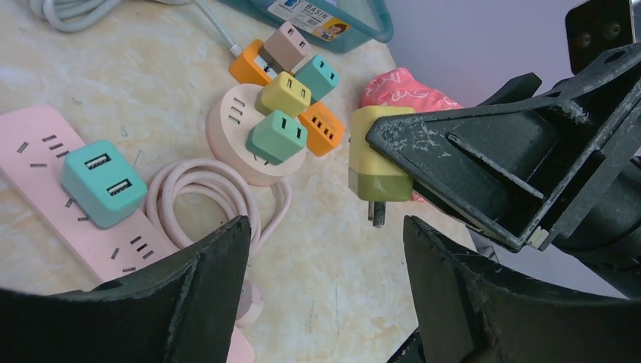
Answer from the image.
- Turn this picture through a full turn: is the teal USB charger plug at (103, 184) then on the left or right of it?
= left
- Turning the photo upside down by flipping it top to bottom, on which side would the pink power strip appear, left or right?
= left
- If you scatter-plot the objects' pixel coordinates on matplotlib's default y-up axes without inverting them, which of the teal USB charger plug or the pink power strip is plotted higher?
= the pink power strip
